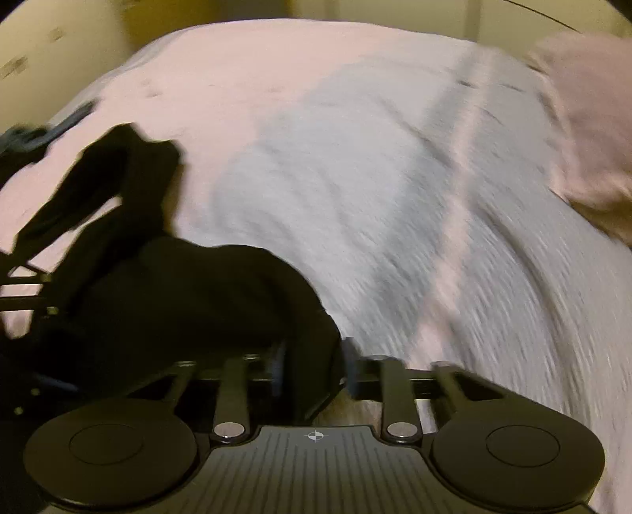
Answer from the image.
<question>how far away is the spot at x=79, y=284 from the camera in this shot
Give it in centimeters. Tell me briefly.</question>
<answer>The depth is 17.9cm.</answer>
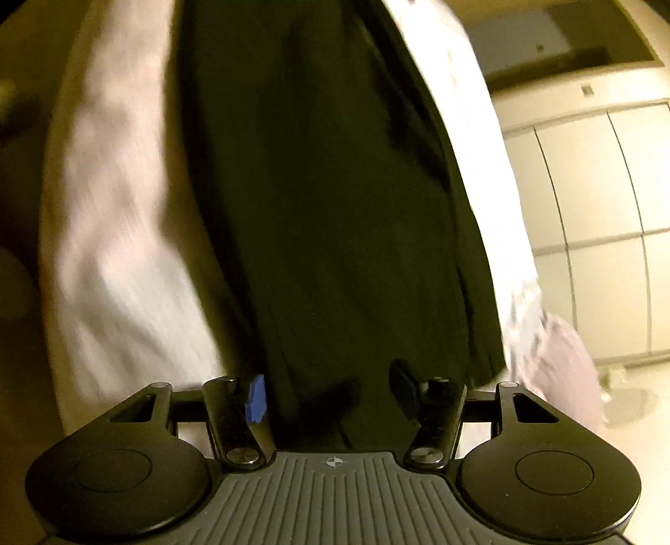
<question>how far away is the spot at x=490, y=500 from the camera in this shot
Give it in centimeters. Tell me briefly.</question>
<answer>The depth is 4.0cm.</answer>
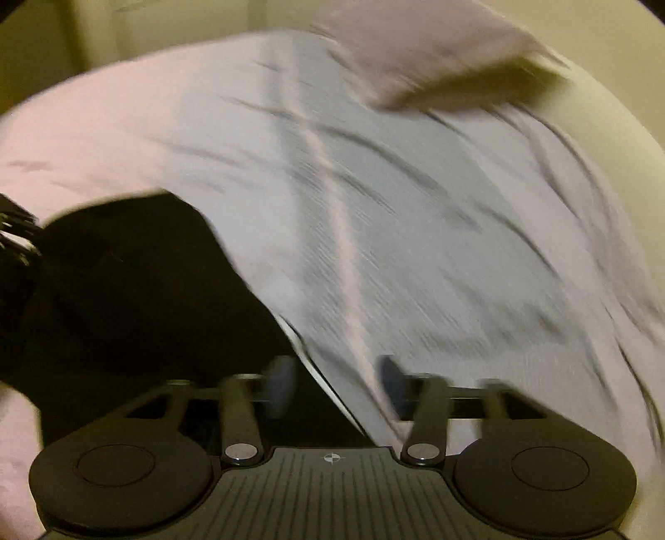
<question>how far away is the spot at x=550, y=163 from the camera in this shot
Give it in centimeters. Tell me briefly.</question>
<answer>The depth is 47.6cm.</answer>
